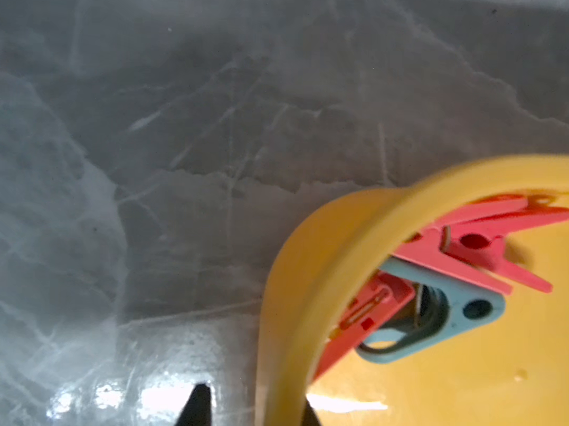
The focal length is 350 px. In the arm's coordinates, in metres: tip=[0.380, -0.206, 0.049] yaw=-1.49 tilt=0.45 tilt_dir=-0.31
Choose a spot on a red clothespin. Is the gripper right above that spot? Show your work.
Red clothespin: at (383, 296)
Going straight down, the gripper lands at: (253, 400)
Offset right in the picture: about 0.043 m
Offset up in the picture: about 0.021 m
Picture right, in the arm's axes = (cos(yaw), sin(yaw)) = (cos(-1.49), sin(-1.49)) = (0.081, -0.997)
Picture up, in the arm's axes = (-sin(yaw), cos(yaw)) = (0.997, 0.081)
Move = offset right * picture right + offset up * picture up = 0.043 * (0.081, -0.997) + 0.021 * (0.997, 0.081) = (0.024, -0.041) m
Target = tip + move = (0.380, -0.206) + (0.024, -0.041) = (0.404, -0.247) m
Length of the move = sqrt(0.024^2 + (-0.041)^2) = 0.048 m
Lined up (within 0.02 m)? 0.048 >= 0.02, so no
